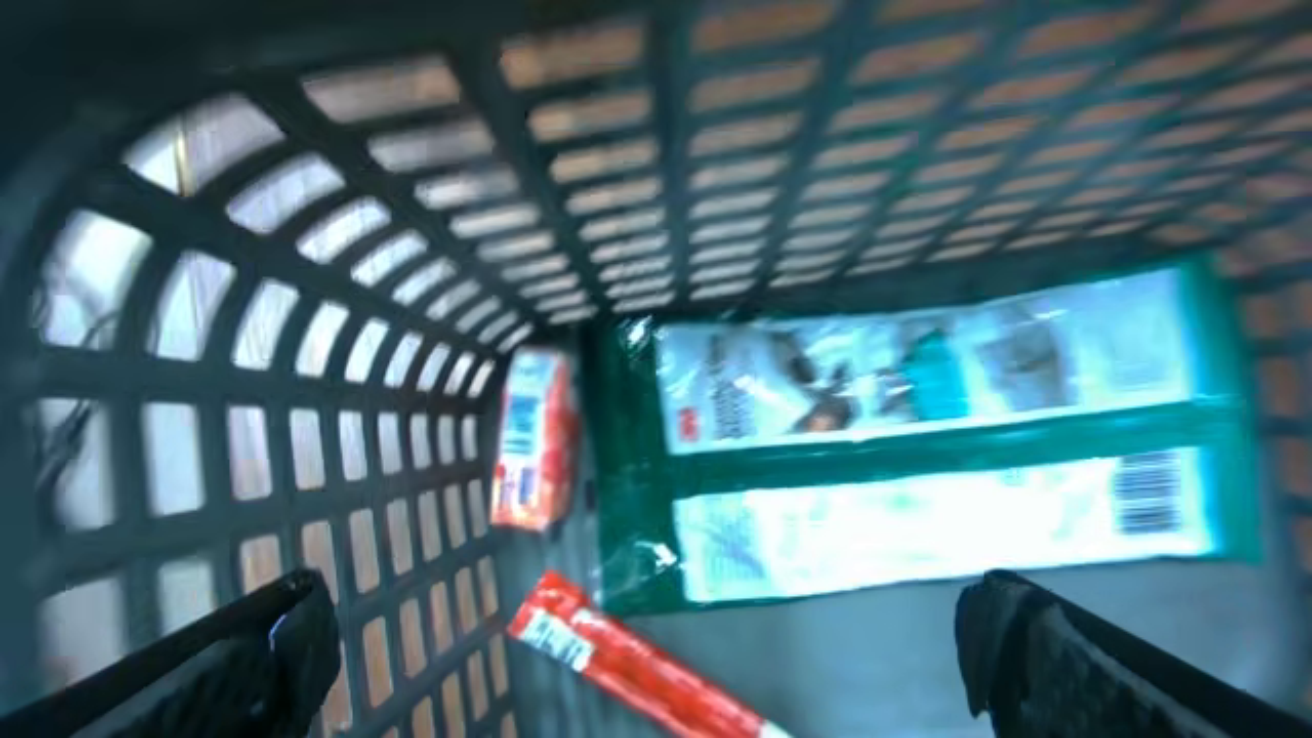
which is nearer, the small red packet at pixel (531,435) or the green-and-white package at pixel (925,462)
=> the small red packet
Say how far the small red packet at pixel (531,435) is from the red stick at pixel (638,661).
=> about 0.123 m
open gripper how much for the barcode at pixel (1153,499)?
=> about 0.029 m
